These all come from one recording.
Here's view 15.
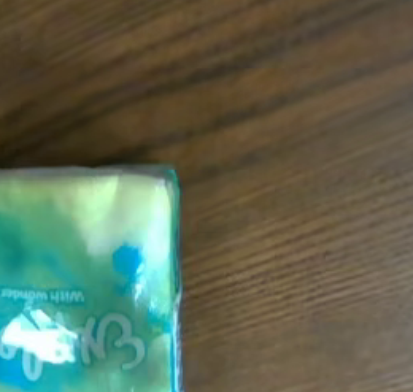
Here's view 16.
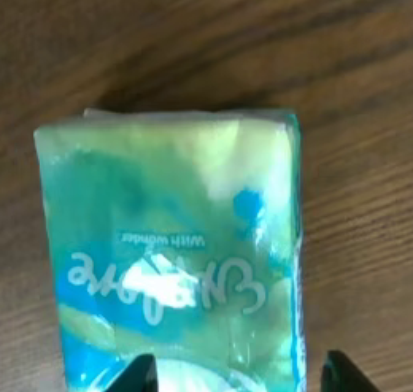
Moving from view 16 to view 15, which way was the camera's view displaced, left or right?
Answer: Right.
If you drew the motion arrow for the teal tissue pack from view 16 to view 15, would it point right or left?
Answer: Left.
